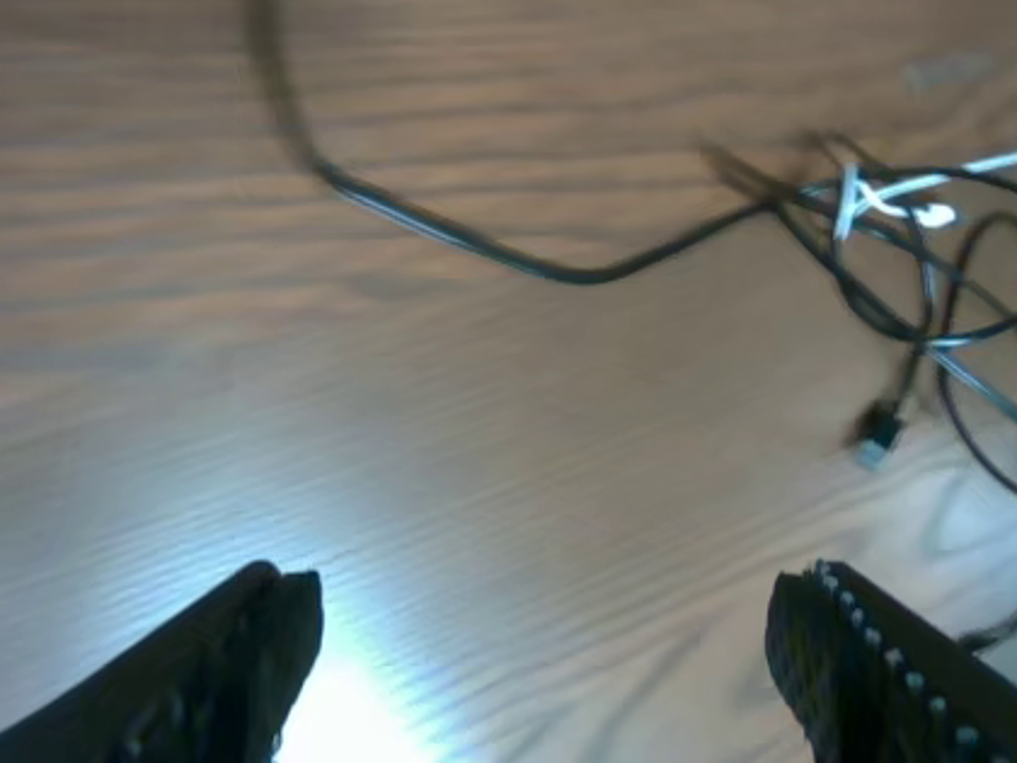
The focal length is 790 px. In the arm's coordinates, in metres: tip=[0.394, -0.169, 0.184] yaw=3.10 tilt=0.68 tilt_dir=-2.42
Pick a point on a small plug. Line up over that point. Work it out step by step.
Small plug: pixel (880, 425)
Where the gripper would land: (255, 425)
Error right in the image ≈ 0.308 m
Error up in the image ≈ -0.015 m
Image right, in the arm's axes = (cos(yaw), sin(yaw)) = (cos(3.10), sin(3.10)) = (-0.999, 0.042)
Image up, in the arm's axes = (-sin(yaw), cos(yaw)) = (-0.042, -0.999)
Move = error right × image right + error up × image up = 0.308 × (-0.999, 0.042) + (-0.015) × (-0.042, -0.999) = (-0.307, 0.028) m
Goal = tip + move = (0.394, -0.169) + (-0.307, 0.028) = (0.087, -0.141) m
Distance to move = √((-0.307)² + 0.028²) = 0.308 m
Lined up already (within 0.02 m)? 0.308 ≥ 0.02, so no
